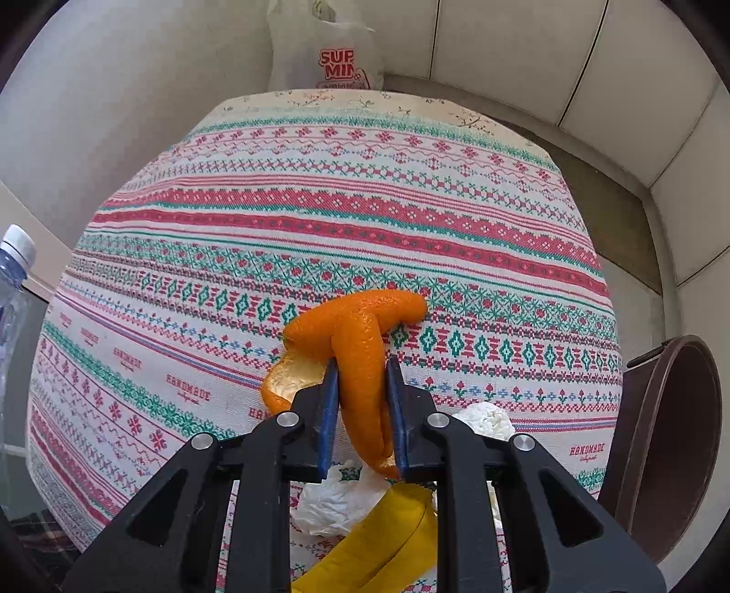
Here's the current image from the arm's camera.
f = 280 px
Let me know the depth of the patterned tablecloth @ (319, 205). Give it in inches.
8 inches
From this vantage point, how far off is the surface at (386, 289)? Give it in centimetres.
19 centimetres
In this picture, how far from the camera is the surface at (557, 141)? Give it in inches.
25 inches
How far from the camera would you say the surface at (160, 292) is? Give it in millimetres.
190 millimetres
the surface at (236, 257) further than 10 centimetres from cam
yes
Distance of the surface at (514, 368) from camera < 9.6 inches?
yes
